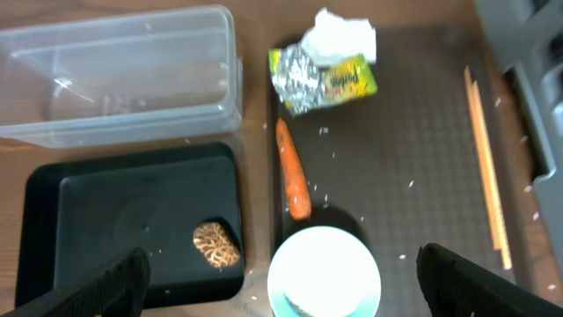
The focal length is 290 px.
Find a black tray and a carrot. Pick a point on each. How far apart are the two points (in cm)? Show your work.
Black tray: at (110, 205), depth ≈ 38.5 cm
Carrot: at (294, 176), depth ≈ 35.5 cm
Offset across the image ≈ 25.1 cm
Depth offset = 38.5 - 35.5 = 3.0 cm
Distance = √(offset across the image² + depth offset²) = √(25.1² + 3.0²) = 25.3 cm
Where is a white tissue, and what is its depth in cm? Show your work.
Location: (340, 38)
Edges: (303, 36), (375, 36)
Apparent size = 375 - 303 = 72 px
True size ≈ 10.3 cm
Distance = focal length × true size / apparent size = 290 × 10.3 / 72 = 41.5 cm
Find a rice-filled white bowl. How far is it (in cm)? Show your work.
Location: (323, 273)
Edges: (268, 271), (377, 271)
Apparent size = 377 - 268 = 109 px
True size ≈ 11.7 cm
Distance = focal length × true size / apparent size = 290 × 11.7 / 109 = 31.1 cm
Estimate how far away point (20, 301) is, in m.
0.33
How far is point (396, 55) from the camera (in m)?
0.41
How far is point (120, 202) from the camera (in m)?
0.39
